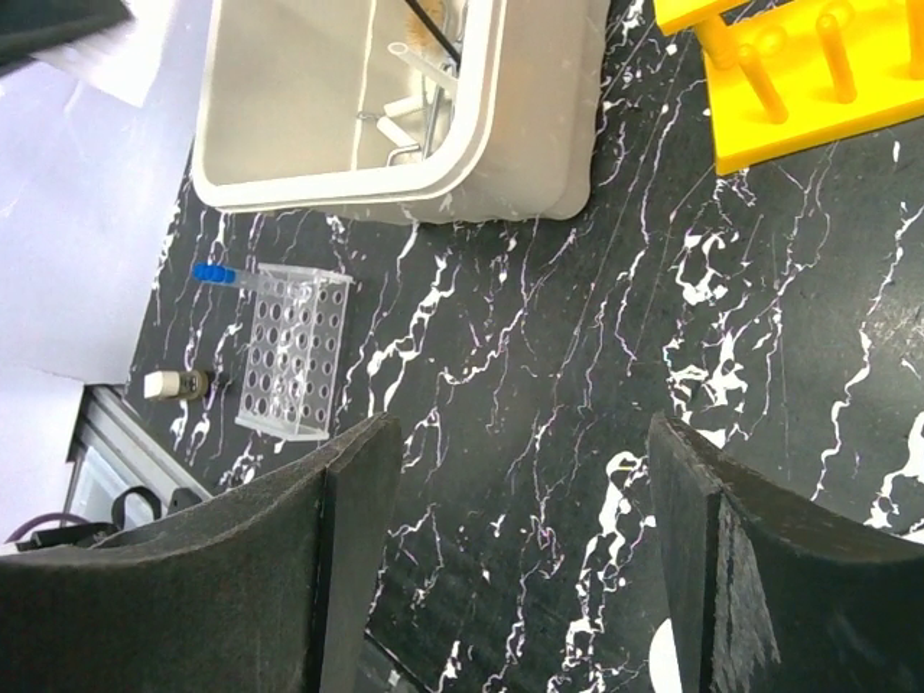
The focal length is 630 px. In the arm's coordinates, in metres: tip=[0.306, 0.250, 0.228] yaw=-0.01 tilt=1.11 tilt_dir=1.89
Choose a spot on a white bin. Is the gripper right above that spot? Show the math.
White bin: at (303, 71)
Spot straight below the gripper: (755, 431)
Offset right in the image ≈ -0.252 m
Offset up in the image ≈ 0.236 m
Image right, in the arm's axes = (cos(yaw), sin(yaw)) = (cos(-0.01), sin(-0.01)) = (1.000, -0.010)
Image up, in the arm's axes = (-sin(yaw), cos(yaw)) = (0.010, 1.000)
Move = offset right × image right + offset up × image up = -0.252 × (1.000, -0.010) + 0.236 × (0.010, 1.000) = (-0.250, 0.239) m
Target = tip + move = (0.306, 0.250) + (-0.250, 0.239) = (0.056, 0.489) m
Distance to move = √((-0.250)² + 0.239²) = 0.346 m
Lined up (within 0.02 m)? 0.346 ≥ 0.02, so no
